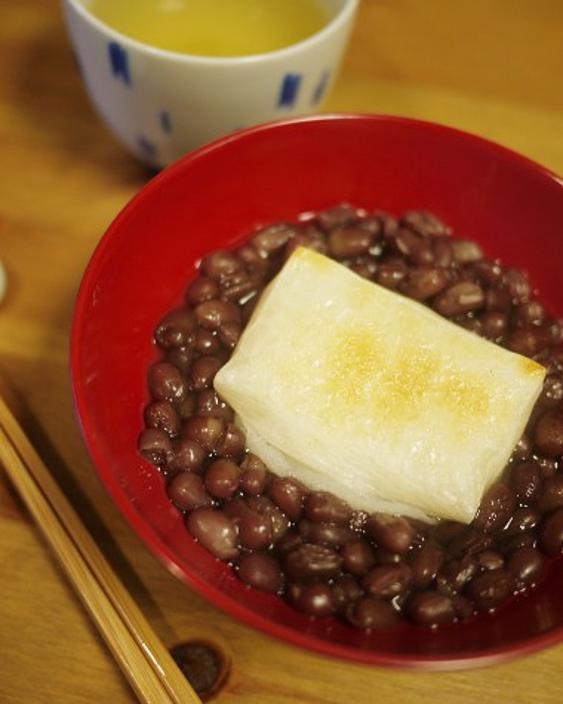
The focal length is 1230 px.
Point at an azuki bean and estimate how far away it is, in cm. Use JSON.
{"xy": [311, 562], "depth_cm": 23.7}
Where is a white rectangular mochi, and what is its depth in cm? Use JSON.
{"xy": [375, 394], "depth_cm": 24.9}
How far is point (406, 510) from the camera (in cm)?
25.0
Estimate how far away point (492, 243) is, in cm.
29.2
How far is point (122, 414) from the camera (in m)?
0.255
